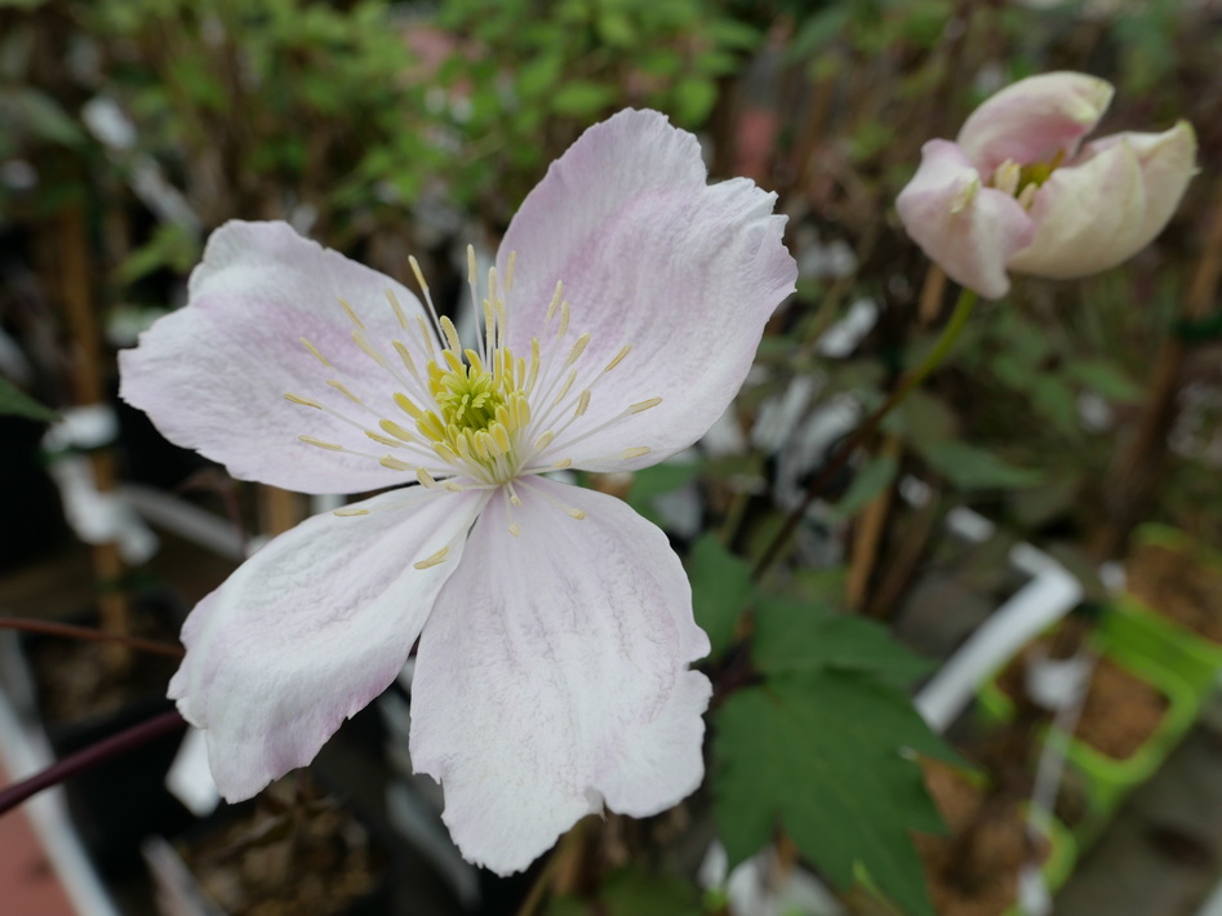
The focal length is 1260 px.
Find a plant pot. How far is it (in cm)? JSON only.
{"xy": [123, 777], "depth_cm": 27.6}
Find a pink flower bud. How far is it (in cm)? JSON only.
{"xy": [1043, 186], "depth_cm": 12.4}
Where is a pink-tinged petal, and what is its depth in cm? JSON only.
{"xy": [558, 676], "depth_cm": 11.3}
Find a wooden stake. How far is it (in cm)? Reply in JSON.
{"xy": [92, 395], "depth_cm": 27.4}
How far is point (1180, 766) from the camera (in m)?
0.367
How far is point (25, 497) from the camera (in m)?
0.390
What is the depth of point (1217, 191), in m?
0.236
